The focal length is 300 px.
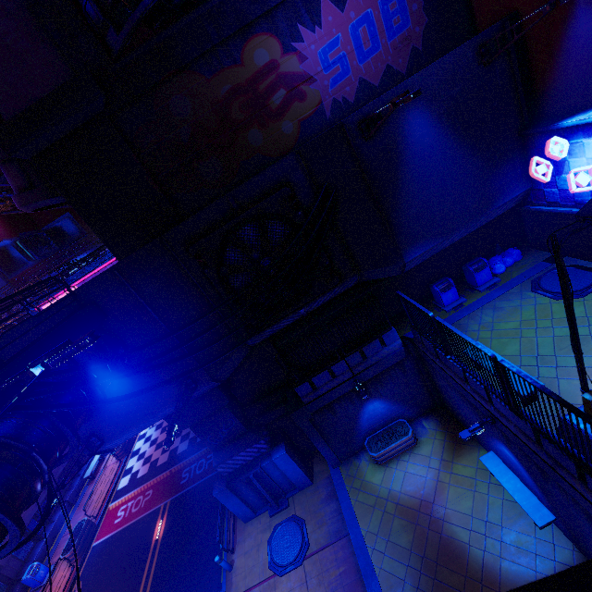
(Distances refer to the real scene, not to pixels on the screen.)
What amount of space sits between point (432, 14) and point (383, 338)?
12.3m

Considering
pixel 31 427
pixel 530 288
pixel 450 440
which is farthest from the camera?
pixel 450 440

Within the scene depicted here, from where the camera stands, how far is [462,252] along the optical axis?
14.3 metres

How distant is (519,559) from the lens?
9.10m

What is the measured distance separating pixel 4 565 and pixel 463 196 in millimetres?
32422

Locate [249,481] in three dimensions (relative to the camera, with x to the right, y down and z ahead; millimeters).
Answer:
(-2214, 8791, 14031)

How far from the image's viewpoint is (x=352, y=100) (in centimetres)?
1129

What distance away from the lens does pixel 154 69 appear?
986 cm

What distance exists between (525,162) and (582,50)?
3.22 m

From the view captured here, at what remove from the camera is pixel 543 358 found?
30.8 feet

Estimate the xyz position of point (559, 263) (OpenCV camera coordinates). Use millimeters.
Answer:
(4442, -554, 4996)

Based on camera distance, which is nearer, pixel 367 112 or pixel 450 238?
pixel 367 112

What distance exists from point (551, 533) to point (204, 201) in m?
16.2

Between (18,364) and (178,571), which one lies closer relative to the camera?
(18,364)

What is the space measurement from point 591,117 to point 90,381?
574 inches

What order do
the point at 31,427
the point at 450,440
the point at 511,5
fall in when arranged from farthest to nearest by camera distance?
the point at 450,440 > the point at 511,5 > the point at 31,427

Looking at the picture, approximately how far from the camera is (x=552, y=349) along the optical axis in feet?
31.1

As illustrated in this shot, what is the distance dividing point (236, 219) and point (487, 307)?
1072 cm

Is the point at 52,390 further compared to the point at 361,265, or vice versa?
the point at 361,265

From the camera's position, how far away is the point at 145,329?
34.3ft

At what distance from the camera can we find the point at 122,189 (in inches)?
428

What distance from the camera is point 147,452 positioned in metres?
24.8

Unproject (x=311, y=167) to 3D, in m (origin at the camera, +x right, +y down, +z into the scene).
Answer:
(0.55, -4.65, 10.73)
